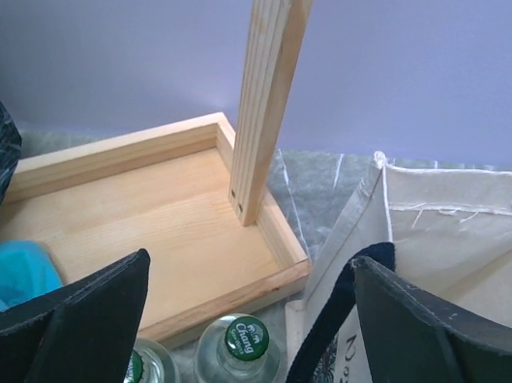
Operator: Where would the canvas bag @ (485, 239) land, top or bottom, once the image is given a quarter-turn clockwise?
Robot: bottom
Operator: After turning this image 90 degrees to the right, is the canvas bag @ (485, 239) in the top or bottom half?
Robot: bottom
